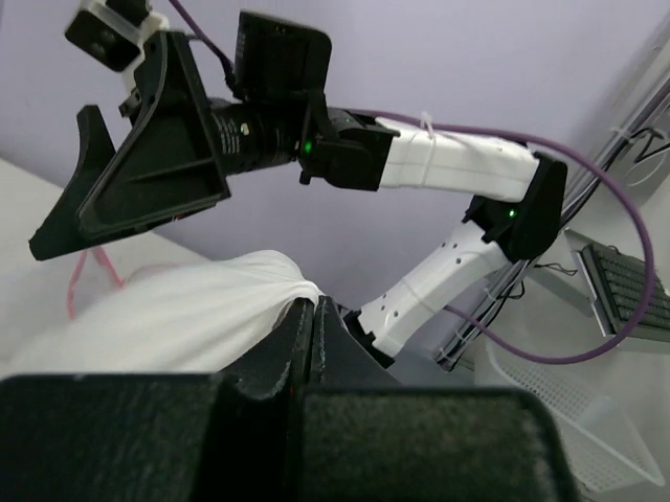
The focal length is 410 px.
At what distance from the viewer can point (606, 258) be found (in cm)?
64.0

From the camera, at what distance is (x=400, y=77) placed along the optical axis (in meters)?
0.68

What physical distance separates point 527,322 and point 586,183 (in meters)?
0.36

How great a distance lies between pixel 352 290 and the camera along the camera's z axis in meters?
0.86

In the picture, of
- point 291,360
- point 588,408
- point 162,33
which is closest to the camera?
point 291,360

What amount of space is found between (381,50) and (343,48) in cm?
6.2

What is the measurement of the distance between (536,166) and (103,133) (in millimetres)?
406

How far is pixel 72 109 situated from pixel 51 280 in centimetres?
36.5

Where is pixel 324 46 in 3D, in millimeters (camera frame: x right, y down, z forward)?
(-7, -160, 314)

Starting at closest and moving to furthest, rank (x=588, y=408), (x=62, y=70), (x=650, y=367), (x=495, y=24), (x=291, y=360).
(x=291, y=360)
(x=495, y=24)
(x=62, y=70)
(x=588, y=408)
(x=650, y=367)

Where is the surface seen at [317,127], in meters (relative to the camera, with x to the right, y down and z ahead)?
(-0.013, -0.104, 0.336)

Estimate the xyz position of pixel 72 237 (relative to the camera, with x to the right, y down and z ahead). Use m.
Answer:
(-0.176, -0.011, 0.274)

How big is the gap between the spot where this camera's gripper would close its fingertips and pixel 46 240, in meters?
0.21

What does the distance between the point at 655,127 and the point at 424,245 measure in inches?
16.38

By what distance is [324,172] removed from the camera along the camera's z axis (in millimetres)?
347

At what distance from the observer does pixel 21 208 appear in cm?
65.1

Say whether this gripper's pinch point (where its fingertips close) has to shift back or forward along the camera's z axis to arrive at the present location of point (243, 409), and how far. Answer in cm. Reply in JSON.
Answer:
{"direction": "back", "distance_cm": 10.7}

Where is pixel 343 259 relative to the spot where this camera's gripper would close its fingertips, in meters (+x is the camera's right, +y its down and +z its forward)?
(0.027, -0.005, 0.684)

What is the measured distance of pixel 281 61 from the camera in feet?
1.00

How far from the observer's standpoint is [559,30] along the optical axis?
0.64 m

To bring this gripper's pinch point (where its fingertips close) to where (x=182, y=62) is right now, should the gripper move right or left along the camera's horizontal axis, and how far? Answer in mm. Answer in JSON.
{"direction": "left", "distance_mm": 81}

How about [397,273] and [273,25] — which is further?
[397,273]

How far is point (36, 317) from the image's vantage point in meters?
0.50

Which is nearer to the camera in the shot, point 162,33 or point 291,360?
point 291,360

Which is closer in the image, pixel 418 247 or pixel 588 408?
pixel 418 247

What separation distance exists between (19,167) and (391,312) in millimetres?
728

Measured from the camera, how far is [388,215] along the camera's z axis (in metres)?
0.79
